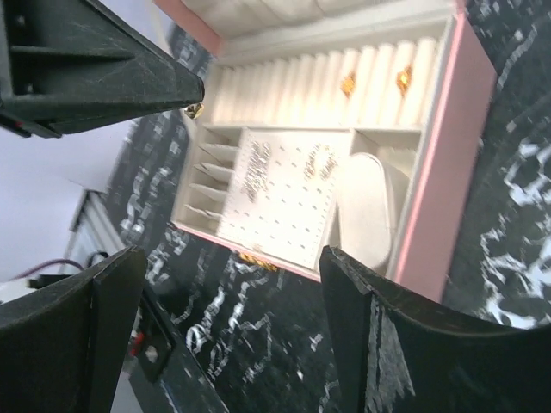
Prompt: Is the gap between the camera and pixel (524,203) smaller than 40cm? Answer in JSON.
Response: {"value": true}

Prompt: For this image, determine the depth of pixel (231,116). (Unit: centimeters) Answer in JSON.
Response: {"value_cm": 35.2}

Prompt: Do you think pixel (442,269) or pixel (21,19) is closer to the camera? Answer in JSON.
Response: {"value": "pixel (21,19)"}

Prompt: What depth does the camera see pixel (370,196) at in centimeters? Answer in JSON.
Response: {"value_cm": 22.7}

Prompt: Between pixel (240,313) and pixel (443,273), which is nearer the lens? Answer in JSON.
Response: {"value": "pixel (443,273)"}

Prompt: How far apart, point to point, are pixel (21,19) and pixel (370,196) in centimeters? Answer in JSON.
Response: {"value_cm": 19.4}

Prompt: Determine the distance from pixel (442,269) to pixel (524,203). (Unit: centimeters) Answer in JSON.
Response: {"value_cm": 6.6}

